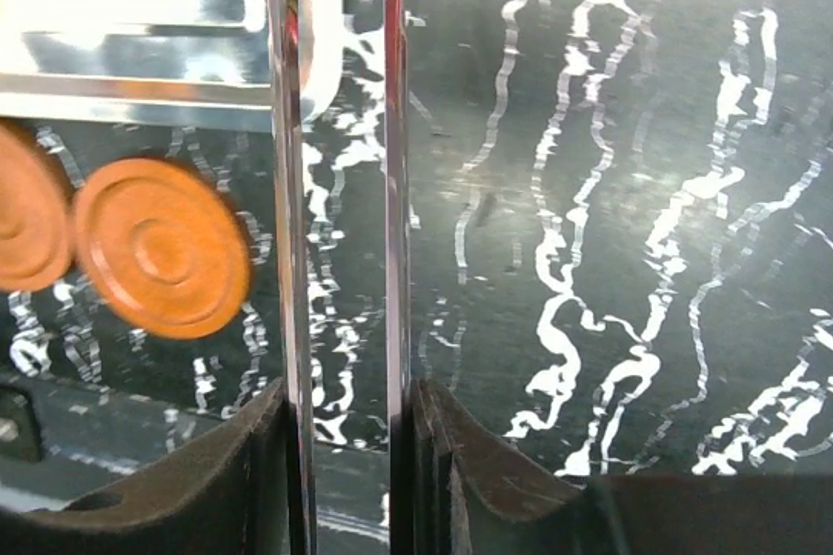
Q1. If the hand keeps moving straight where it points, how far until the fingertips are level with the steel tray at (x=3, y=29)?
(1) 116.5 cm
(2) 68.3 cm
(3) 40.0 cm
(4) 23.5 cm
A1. (4)

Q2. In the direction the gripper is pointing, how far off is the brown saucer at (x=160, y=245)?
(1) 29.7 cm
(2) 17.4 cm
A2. (2)

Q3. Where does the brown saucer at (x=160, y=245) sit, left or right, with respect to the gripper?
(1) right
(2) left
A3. (2)

